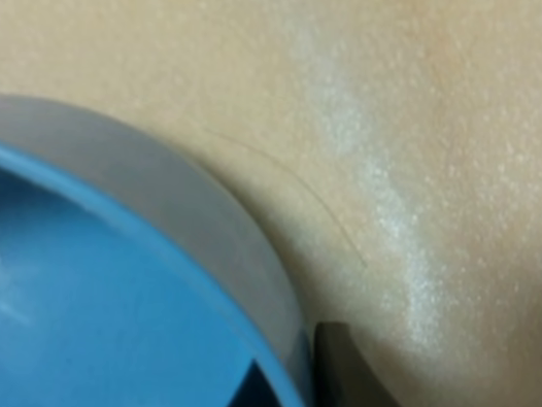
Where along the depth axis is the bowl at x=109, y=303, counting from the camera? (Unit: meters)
0.138 m from the camera.
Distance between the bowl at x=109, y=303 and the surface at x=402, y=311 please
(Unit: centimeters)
They're about 6.3 cm apart.
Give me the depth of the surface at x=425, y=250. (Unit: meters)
I'd say 0.129 m.
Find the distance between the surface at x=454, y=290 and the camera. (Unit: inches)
The surface at x=454, y=290 sits about 5.2 in away.
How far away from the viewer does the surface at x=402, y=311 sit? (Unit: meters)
I'd estimate 0.133 m.
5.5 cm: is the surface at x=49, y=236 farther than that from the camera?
Yes
